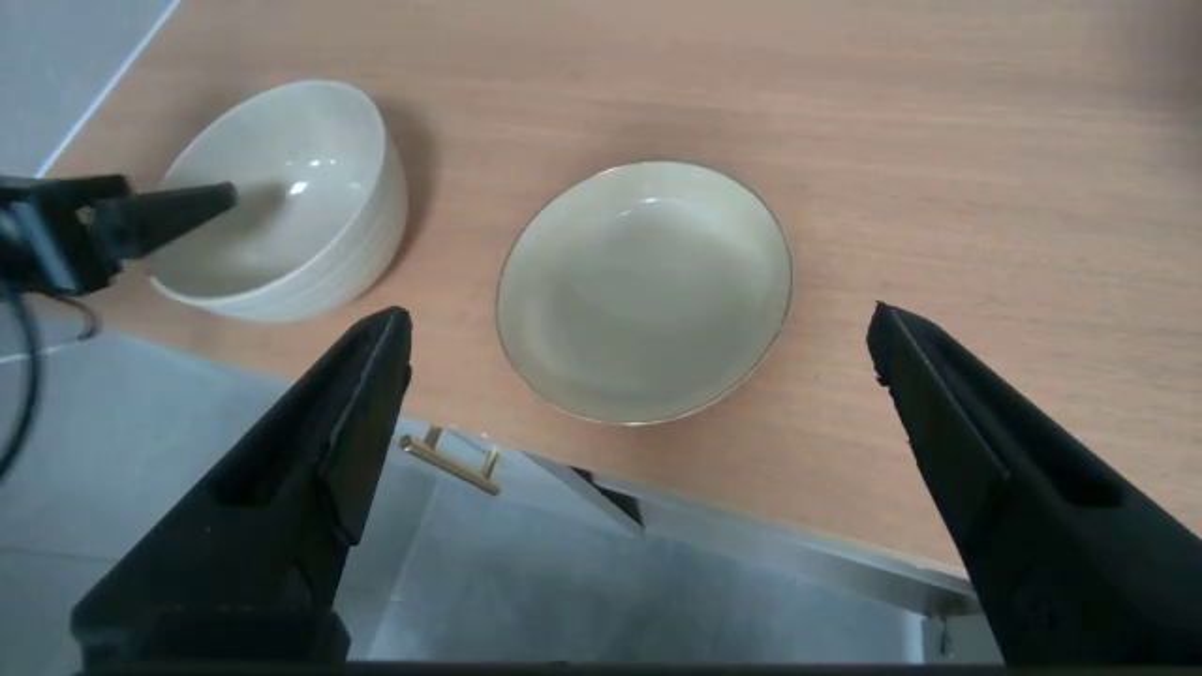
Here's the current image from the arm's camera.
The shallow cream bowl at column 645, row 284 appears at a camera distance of 30.3cm.
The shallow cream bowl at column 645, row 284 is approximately 14.3cm in width.
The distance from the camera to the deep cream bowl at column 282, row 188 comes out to 38.2cm.
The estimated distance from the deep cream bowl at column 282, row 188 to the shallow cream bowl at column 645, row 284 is 24.4cm.
